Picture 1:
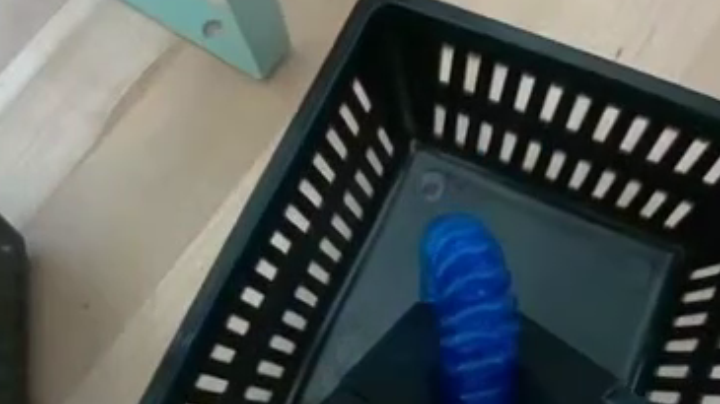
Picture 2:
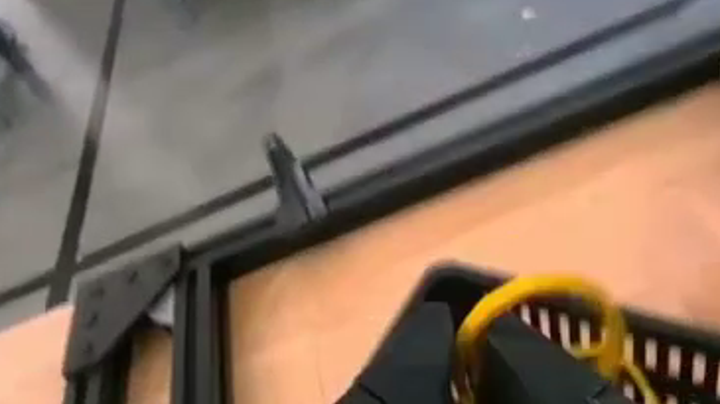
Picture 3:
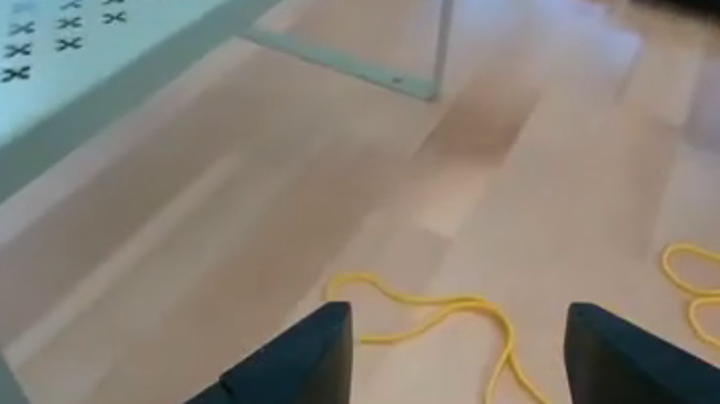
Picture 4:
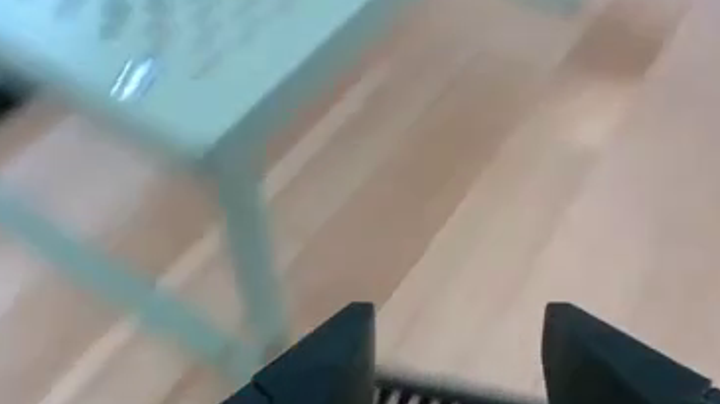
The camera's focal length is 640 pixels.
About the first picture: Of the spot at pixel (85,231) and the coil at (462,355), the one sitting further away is the spot at pixel (85,231).
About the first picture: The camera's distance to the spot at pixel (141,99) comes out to 21.3 cm.
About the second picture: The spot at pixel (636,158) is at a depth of 29.9 cm.
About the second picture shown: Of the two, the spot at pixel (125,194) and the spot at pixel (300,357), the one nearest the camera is the spot at pixel (300,357).
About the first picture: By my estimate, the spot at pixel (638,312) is 17.0 cm from the camera.
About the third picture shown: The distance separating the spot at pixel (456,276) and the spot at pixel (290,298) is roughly 8.1 cm.
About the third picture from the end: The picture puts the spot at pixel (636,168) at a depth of 29.5 cm.
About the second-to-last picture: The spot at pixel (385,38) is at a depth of 47.1 cm.
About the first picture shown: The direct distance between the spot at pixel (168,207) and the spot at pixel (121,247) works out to 1.8 cm.
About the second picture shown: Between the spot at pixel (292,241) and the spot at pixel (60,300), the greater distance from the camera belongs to the spot at pixel (60,300).
